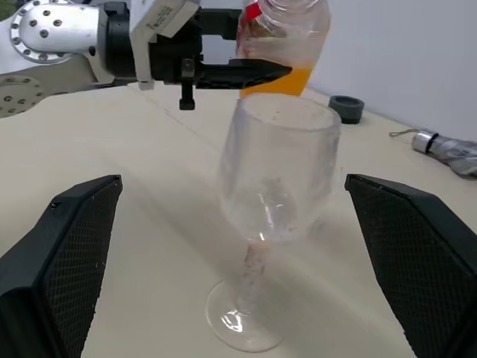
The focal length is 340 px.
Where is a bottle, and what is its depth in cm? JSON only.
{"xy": [284, 20], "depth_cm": 23.9}
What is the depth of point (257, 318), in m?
0.263
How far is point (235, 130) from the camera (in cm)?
20.0
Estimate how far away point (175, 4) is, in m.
0.200
